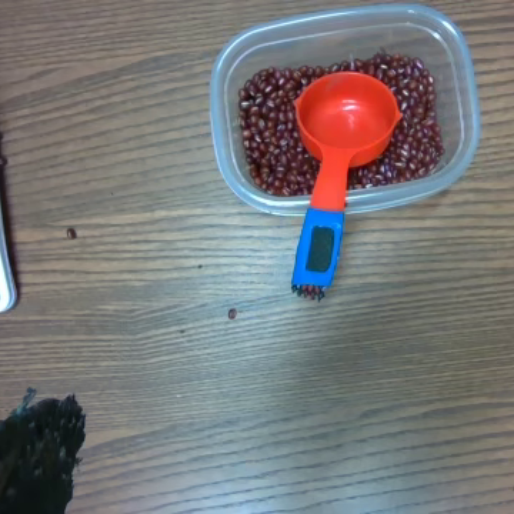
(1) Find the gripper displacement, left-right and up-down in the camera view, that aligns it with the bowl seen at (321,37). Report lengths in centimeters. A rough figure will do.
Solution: 1 cm right, 7 cm up.
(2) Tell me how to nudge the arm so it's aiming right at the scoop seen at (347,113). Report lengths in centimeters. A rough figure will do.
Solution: 2 cm right, 3 cm up.
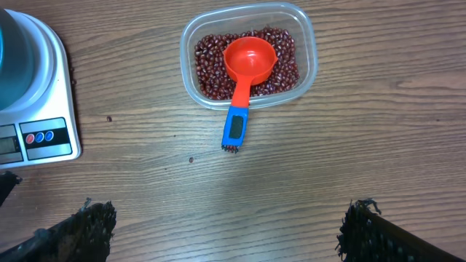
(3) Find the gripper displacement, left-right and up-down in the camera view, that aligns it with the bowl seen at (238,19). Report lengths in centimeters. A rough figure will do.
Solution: 1 cm right, 7 cm up.
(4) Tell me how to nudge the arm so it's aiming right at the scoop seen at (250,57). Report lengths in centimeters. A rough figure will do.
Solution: 2 cm right, 3 cm up.
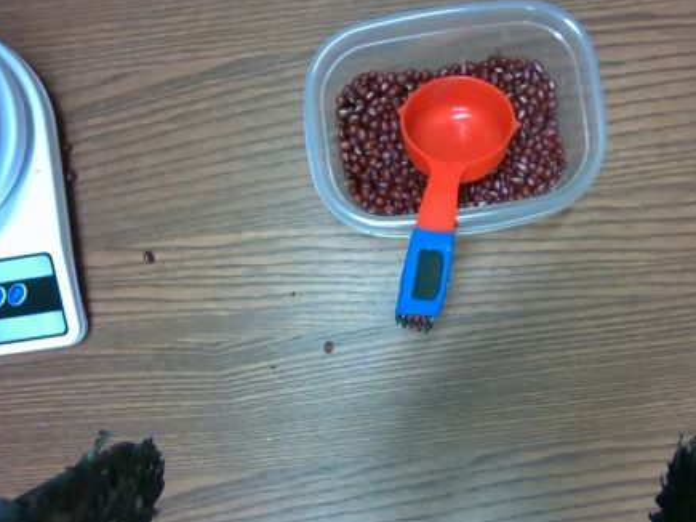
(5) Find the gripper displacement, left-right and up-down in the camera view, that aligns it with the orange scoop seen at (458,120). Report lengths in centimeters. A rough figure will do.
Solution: 2 cm right, 3 cm up.
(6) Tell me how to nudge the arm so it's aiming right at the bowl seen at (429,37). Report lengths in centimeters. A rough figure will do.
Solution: 1 cm right, 7 cm up.
